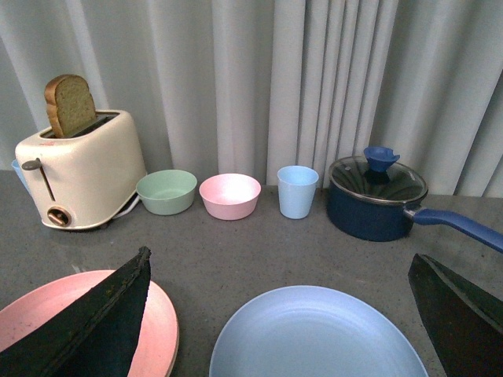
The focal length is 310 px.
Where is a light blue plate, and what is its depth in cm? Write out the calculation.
Position in the image: (299, 330)
Edge pixels: (222, 331), (399, 331)
Size in the image = 399 − 222 = 177 px
Actual size ≈ 20.5 cm
Distance from the camera = focal length × actual size ÷ size in the image = 310 × 20.5 ÷ 177 = 35.9 cm
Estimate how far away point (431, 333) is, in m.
0.090
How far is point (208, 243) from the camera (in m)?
0.531
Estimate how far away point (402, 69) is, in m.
0.587
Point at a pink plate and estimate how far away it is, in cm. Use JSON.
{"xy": [37, 306], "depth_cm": 38.4}
